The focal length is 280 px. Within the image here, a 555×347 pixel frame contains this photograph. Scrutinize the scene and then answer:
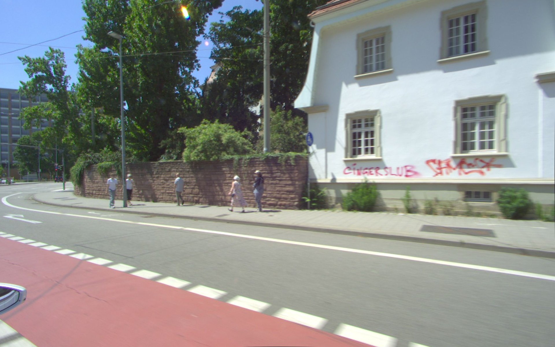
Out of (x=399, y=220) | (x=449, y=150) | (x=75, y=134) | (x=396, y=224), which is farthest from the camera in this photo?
(x=75, y=134)

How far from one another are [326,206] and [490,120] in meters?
6.46

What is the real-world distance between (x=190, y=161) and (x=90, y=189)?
467 inches

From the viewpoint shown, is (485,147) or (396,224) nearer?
(396,224)

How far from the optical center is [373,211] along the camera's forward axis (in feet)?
36.7

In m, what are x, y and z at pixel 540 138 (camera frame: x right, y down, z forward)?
(8.11, -1.20, 8.74)

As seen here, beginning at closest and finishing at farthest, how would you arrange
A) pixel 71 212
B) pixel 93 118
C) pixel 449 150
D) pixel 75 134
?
pixel 449 150 → pixel 71 212 → pixel 93 118 → pixel 75 134

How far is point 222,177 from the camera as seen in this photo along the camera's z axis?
14.4m

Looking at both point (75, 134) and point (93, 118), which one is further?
point (75, 134)

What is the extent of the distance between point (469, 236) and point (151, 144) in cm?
1961

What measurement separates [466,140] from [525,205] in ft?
8.69

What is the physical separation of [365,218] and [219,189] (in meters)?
7.65

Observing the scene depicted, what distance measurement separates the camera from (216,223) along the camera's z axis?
33.5 feet

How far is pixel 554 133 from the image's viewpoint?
8558 mm

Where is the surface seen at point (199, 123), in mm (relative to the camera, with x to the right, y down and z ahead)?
(-4953, -3326, 17803)

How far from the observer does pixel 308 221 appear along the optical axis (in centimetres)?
977

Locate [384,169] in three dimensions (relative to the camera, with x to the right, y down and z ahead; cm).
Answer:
(419, -34, 1112)

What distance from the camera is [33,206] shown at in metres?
17.0

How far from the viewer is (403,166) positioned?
425 inches

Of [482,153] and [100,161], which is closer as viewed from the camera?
[482,153]

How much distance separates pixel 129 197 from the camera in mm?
15718

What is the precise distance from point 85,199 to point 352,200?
736 inches

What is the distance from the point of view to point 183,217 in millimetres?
11517
